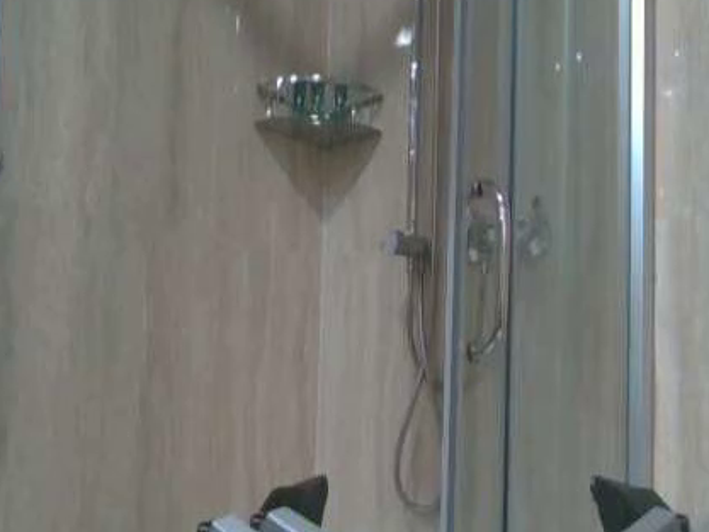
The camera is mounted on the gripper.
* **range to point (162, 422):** 1.19 meters
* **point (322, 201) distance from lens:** 1.43 meters
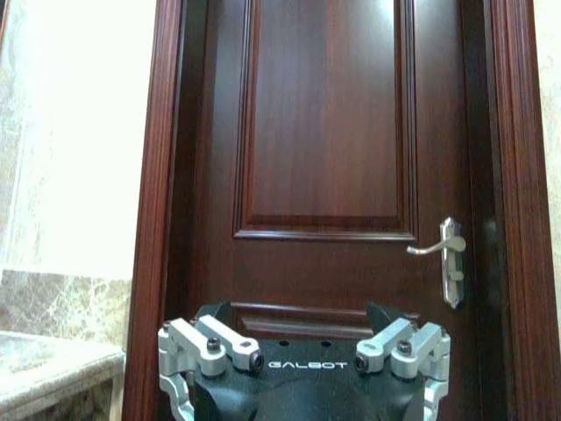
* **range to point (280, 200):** 0.72 meters
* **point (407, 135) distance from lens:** 0.67 meters
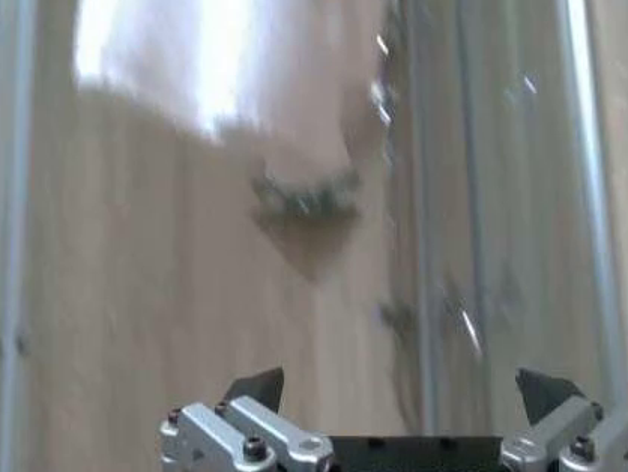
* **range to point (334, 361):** 1.30 meters
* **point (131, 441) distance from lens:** 1.09 meters
